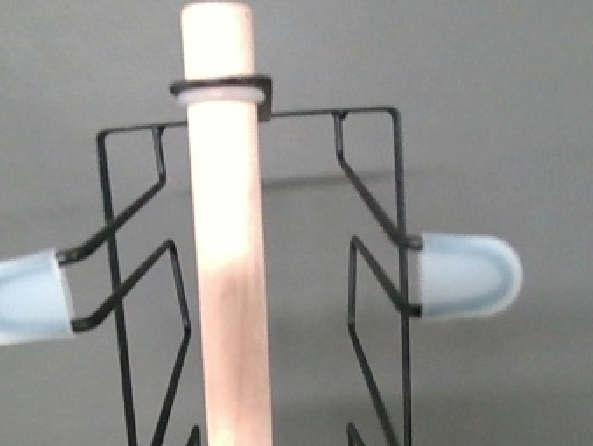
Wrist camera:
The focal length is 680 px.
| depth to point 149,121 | 44 centimetres. |
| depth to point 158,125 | 43 centimetres. |
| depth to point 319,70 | 44 centimetres. |
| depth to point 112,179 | 44 centimetres. |
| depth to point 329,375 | 45 centimetres. |
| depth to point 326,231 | 44 centimetres. |
